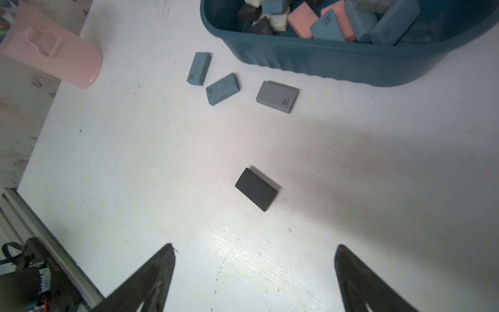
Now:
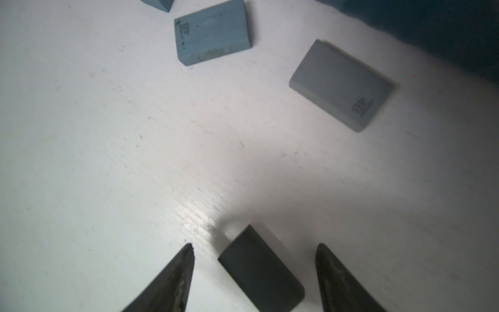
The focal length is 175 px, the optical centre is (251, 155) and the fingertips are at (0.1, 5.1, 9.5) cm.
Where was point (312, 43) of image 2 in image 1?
[262, 82]
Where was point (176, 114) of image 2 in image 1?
[210, 128]
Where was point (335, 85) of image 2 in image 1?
[273, 96]
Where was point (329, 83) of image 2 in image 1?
[271, 96]
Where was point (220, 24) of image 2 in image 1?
[224, 85]
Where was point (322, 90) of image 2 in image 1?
[269, 99]
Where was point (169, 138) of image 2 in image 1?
[207, 139]
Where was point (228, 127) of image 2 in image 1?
[234, 127]
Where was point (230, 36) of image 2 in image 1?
[229, 88]
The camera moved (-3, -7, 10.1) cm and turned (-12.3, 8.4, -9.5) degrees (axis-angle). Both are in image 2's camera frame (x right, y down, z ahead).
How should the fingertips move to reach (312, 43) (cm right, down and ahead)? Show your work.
In image 1: (262, 82)
Lens distortion: small
Without the rotation = (262, 82) rotated by (12.3, -8.4, 9.5) degrees = (253, 34)
Parallax in x = 253 − 312 = -59 px
Pixels from centre = 253 − 251 = 2 px
Depth = (focal length × move right − pixels from centre × move ahead) / parallax = (175 × (-3) − 2 × 10.1) / (-59) = (-525 − 20.2) / (-59) = -545.2 / (-59) = 9.2 cm
Right of the camera ≈ 3.2 cm
Down from the camera ≈ -5.5 cm
Offset = (right, down, depth) − fingertips = (3.2, -5.5, 9.2) − (0.1, 5.1, 9.5) = (3.1, -10.6, -0.3) cm
Between the fingers? no
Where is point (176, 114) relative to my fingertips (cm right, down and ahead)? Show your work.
In image 1: (210, 128)
Lens distortion: small
Without the rotation = (210, 128) rotated by (12.3, -8.4, 9.5) degrees = (187, 76)
Parallax in y = 76 − 114 = -38 px
Pixels from centre = 76 − 155 = -79 px
Depth = (focal length × move down − pixels from centre × move ahead) / parallax = (175 × (-7) − (-79) × 10.1) / (-38) = (-1225 − (-797.9)) / (-38) = -427.1 / (-38) = 11.2 cm
Right of the camera ≈ -4.7 cm
Down from the camera ≈ -2.4 cm
Offset = (right, down, depth) − fingertips = (-4.7, -2.4, 11.2) − (0.1, 5.1, 9.5) = (-4.8, -7.5, 1.7) cm
Between the fingers? no
